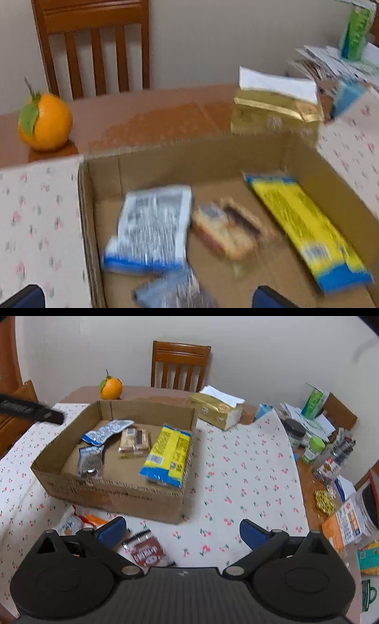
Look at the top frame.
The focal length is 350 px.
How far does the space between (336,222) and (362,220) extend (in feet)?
0.14

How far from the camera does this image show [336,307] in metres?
0.28

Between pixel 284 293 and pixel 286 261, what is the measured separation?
3.8 cm

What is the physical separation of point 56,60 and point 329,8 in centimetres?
113.4

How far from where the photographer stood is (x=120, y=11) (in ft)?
3.49

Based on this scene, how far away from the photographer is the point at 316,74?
123.7 cm

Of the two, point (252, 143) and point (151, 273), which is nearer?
point (151, 273)

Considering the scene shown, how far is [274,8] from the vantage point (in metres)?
1.29

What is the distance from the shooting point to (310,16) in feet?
4.41

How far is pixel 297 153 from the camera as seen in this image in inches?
15.78

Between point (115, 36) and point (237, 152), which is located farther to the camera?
point (115, 36)

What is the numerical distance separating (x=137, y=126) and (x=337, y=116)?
0.34 m

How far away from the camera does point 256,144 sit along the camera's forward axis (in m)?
0.40

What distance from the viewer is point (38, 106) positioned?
1.423 feet

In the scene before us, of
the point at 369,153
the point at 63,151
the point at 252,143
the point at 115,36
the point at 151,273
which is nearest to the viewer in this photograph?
the point at 151,273

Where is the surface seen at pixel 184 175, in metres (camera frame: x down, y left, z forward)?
(0.024, 0.005, 0.393)

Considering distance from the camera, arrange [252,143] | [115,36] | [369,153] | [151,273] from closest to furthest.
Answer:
1. [151,273]
2. [252,143]
3. [369,153]
4. [115,36]

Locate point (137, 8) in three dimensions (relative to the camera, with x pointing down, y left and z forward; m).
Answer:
(-0.487, 0.159, 1.079)

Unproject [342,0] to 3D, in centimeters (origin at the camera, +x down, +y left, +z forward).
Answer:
(-58.5, -57.7, 111.8)

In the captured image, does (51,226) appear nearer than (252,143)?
Yes

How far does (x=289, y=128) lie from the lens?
40.7 centimetres

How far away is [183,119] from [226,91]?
138mm

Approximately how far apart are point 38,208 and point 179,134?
0.23 m
